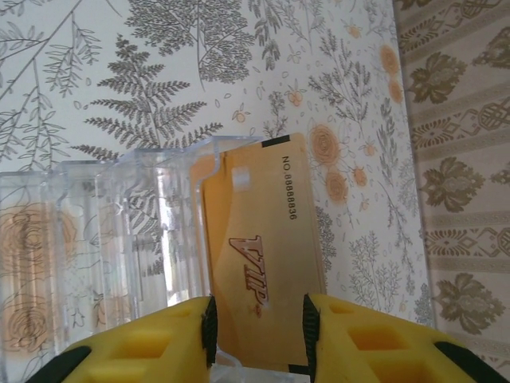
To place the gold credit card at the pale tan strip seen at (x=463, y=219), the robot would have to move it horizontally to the right in the image.
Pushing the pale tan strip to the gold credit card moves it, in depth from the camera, closer
